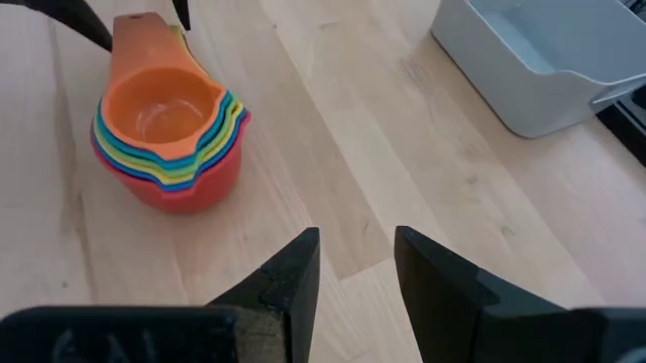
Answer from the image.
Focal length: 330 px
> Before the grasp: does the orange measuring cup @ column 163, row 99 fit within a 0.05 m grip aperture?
no
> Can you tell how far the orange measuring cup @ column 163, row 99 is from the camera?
19.8 cm
